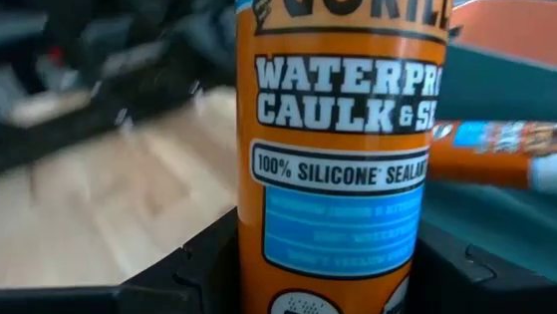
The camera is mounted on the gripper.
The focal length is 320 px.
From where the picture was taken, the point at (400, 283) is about 7.0 cm away.
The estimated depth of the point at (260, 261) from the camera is 7.1 cm.
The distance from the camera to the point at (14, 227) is 33.3 cm.
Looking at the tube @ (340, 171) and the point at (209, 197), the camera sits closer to the tube @ (340, 171).
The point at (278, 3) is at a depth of 5.9 cm.
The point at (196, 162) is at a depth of 39.1 cm.
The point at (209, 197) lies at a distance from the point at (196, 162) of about 6.4 cm.
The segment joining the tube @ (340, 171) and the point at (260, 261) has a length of 2.8 cm.
